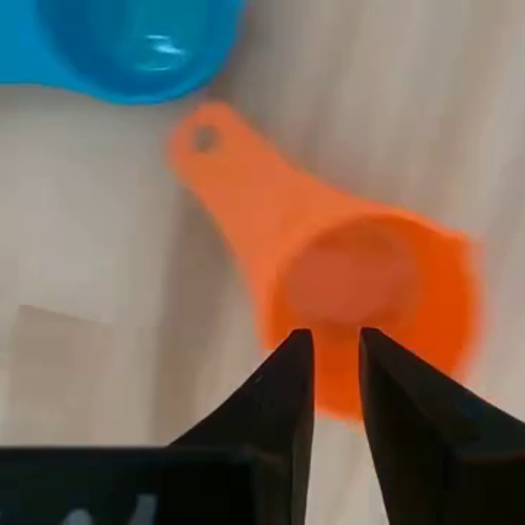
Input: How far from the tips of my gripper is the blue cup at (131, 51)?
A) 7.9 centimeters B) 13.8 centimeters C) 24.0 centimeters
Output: B)
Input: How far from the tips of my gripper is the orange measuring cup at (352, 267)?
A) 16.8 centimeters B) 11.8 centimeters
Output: B)
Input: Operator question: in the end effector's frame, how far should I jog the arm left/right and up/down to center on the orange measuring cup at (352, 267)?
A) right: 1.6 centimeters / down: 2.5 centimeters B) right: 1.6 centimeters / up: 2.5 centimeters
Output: A)
